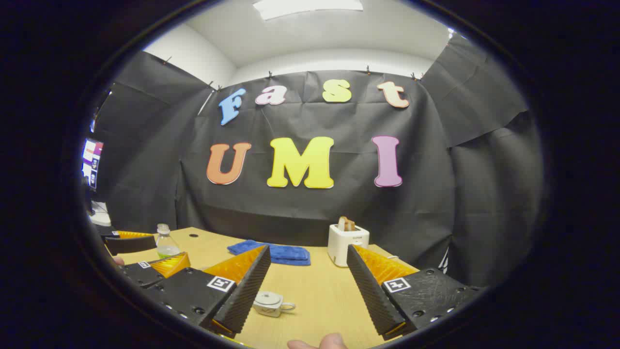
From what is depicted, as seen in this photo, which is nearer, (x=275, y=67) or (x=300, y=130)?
(x=300, y=130)

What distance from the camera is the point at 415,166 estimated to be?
0.71 meters

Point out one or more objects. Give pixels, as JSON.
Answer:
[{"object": "lidded teapot", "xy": [271, 303]}]

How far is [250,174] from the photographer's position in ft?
2.76

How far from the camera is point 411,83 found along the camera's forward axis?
785 millimetres

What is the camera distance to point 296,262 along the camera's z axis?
533mm

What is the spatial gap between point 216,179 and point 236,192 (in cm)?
19.3

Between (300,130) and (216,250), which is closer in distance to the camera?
(216,250)

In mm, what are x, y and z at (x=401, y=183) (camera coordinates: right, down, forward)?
(464, 29, 706)

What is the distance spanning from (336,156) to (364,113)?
0.38 metres

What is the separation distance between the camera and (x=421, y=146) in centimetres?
70.9

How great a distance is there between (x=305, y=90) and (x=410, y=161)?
86.9 cm

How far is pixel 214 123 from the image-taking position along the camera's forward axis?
37.67 inches

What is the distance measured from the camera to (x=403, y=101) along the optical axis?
30.96 inches

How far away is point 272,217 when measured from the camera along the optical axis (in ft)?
2.54

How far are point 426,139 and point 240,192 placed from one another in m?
1.16

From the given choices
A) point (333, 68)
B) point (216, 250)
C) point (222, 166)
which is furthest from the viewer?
point (333, 68)

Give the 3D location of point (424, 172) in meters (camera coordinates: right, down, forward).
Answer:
(0.620, -0.039, 0.684)
